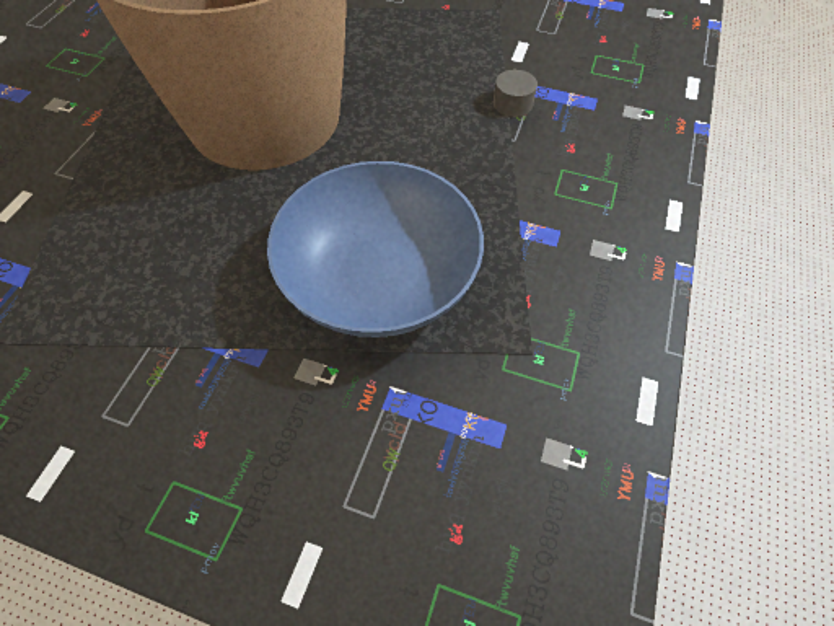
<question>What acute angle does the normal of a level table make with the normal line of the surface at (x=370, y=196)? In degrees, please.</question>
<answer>48 degrees.</answer>
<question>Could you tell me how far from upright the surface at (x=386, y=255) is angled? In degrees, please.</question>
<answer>90 degrees.</answer>
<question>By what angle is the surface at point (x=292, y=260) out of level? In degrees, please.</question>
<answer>50 degrees.</answer>
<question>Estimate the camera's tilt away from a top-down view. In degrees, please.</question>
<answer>31 degrees.</answer>
